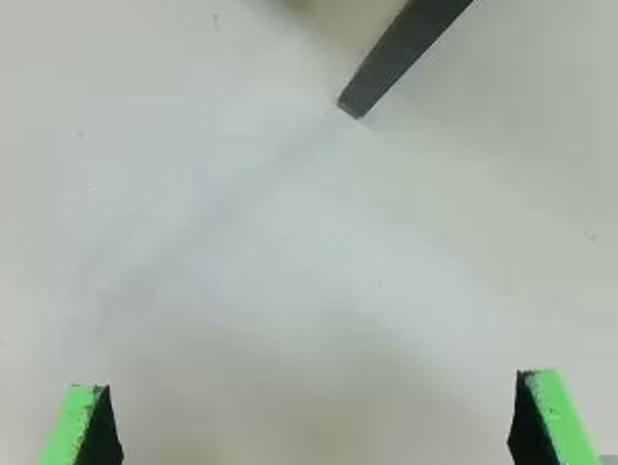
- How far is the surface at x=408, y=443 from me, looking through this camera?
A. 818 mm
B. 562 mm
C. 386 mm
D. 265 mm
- D
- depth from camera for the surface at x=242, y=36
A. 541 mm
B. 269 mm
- B
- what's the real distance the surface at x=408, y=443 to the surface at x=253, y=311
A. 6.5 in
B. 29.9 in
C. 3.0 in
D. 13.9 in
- C
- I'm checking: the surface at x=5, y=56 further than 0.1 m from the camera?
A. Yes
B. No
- A
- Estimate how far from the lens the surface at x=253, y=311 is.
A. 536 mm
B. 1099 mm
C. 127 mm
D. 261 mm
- D
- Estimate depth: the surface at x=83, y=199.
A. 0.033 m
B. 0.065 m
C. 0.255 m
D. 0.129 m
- C
